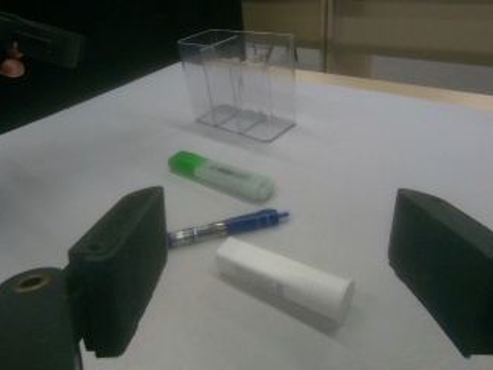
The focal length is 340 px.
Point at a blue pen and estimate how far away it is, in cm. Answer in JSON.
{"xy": [265, 219], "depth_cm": 26.6}
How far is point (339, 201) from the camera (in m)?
0.285
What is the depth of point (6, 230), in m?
0.300
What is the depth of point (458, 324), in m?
0.074
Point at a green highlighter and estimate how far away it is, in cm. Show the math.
Position in the image: (242, 182)
Opposite edges: (216, 188), (224, 164)
Size in pixels = sqrt((224 - 216)^2 + (188 - 164)^2) = 25 px
Real size: about 2.4 cm
Depth = focal length * real size / size in pixels = 340 * 2.4 / 25 = 32.6 cm
